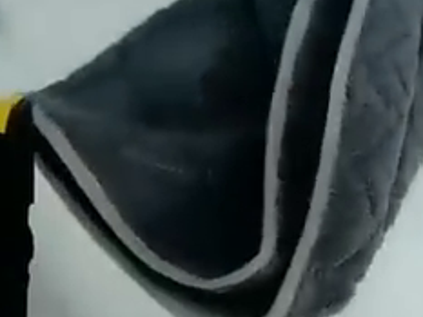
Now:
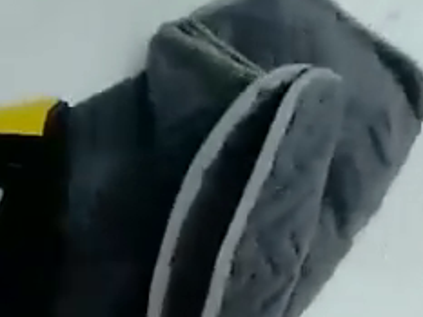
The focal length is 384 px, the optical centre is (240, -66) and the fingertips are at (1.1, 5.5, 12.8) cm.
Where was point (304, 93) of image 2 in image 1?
out of view
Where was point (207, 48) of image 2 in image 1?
out of view
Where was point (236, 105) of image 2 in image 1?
out of view
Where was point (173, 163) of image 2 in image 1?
[276, 28]
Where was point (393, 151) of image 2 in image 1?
out of view
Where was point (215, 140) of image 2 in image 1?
out of view
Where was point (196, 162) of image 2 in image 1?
out of view
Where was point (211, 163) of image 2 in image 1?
out of view
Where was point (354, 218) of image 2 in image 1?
out of view
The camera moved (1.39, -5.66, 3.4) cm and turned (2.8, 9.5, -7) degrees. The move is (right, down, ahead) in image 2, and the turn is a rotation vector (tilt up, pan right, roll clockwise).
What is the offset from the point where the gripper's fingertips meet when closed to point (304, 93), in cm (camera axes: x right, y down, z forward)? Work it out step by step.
In image 1: out of view, so can't triangulate
Depth ≈ 16.8 cm
Right of the camera ≈ 3.0 cm
Down from the camera ≈ 7.5 cm
Offset = (right, down, depth) − fingertips = (3.0, 7.5, 16.8) − (1.1, 5.5, 12.8) = (1.9, 2.0, 4.0) cm
Between the fingers? no
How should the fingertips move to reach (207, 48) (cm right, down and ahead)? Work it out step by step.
In image 1: out of view, so can't triangulate
Depth ≈ 23.1 cm
Right of the camera ≈ -2.0 cm
Down from the camera ≈ 7.1 cm
Offset = (right, down, depth) − fingertips = (-2.0, 7.1, 23.1) − (1.1, 5.5, 12.8) = (-3.1, 1.6, 10.3) cm
Between the fingers? no
